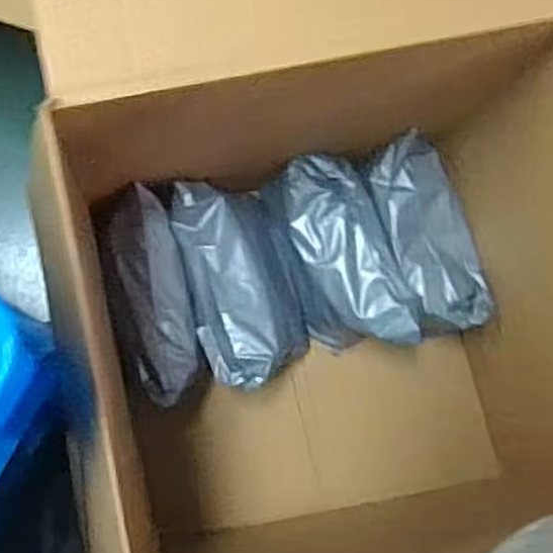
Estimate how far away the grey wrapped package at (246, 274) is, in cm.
74.6
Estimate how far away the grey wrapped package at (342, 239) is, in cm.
75.4
